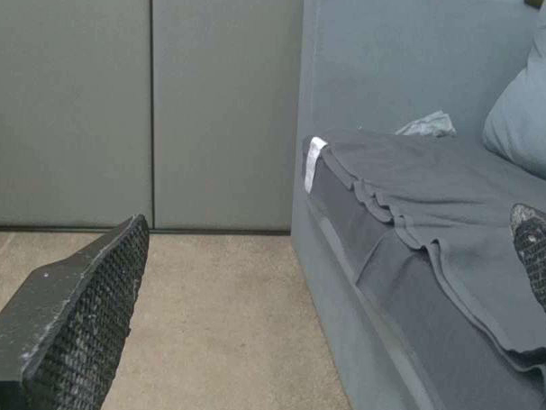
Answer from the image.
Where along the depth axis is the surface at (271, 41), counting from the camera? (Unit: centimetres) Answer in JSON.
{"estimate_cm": 109.5}
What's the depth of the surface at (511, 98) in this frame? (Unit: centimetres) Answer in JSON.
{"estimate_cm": 89.0}
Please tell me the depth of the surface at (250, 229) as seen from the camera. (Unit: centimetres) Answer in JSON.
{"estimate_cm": 125.6}
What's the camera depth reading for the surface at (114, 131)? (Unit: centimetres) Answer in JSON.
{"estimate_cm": 112.7}
